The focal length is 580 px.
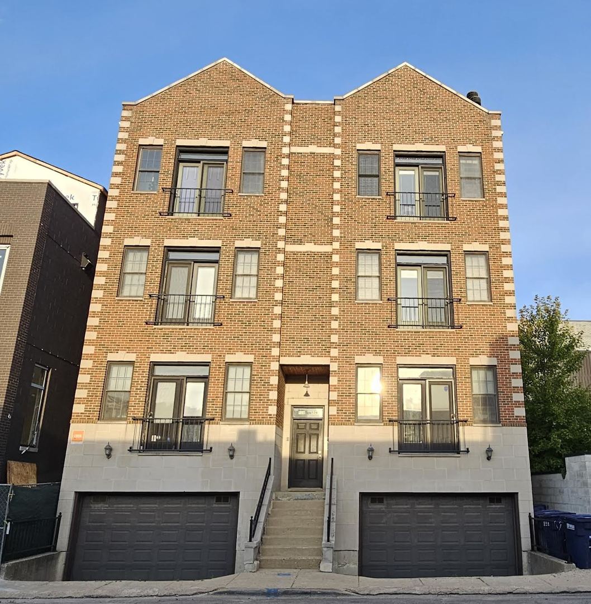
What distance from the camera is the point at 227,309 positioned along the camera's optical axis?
1661cm

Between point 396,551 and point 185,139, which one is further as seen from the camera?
point 185,139

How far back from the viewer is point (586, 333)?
3400 centimetres

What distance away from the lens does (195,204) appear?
58.7ft

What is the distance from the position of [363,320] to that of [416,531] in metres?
5.72

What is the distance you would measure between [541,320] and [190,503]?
546 inches

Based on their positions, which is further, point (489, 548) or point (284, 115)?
point (284, 115)

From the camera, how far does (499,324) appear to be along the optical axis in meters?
16.5

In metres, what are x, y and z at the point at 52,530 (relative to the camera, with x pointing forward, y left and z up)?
(14.48, 6.03, -5.66)

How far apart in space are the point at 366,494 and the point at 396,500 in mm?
814

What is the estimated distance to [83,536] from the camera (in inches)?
588

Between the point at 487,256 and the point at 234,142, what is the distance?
8450mm

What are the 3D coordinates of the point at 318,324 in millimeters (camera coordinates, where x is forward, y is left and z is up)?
(16766, -649, -633)

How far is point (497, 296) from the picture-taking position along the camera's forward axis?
54.9 feet

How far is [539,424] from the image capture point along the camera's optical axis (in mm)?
19891

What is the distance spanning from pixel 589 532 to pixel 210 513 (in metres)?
8.84

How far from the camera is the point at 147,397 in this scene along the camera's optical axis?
15836mm

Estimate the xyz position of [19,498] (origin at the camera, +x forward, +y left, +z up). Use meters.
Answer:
(13.05, 6.17, -4.37)

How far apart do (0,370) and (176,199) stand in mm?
6961

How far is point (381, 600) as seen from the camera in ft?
32.8
